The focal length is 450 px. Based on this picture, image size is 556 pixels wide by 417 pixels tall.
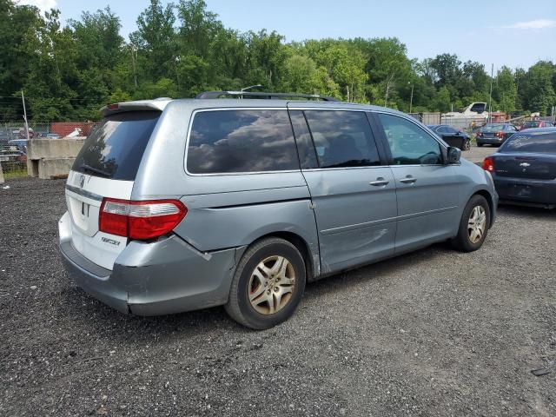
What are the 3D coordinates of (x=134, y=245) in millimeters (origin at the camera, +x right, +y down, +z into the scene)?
(-952, 244, 2975)

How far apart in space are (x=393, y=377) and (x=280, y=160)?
5.92 feet

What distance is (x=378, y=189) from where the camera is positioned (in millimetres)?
4258

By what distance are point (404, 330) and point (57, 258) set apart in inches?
161

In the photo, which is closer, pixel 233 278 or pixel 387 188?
pixel 233 278

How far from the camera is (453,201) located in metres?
5.14

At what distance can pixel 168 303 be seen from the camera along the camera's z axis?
3.08 metres

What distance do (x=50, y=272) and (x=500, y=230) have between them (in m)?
6.17

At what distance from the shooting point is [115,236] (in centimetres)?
309

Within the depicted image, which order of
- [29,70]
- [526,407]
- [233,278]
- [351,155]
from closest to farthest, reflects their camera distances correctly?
[526,407] < [233,278] < [351,155] < [29,70]

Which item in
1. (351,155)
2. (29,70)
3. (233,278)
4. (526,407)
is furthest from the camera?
(29,70)

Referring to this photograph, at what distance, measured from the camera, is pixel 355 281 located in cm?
468

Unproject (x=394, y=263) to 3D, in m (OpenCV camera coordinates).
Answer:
(1.36, 0.64, 5.22)

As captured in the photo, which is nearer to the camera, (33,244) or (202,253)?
(202,253)

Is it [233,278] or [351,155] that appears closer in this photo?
[233,278]

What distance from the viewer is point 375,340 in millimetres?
3424

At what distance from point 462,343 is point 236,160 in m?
2.18

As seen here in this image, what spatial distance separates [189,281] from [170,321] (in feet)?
2.74

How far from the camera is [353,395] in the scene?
2756 millimetres

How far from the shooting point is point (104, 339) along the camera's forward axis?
3.45 meters

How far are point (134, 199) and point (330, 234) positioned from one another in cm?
171

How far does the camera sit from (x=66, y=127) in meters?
24.9

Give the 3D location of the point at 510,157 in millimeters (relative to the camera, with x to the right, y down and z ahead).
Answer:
(4083, -893, 7895)
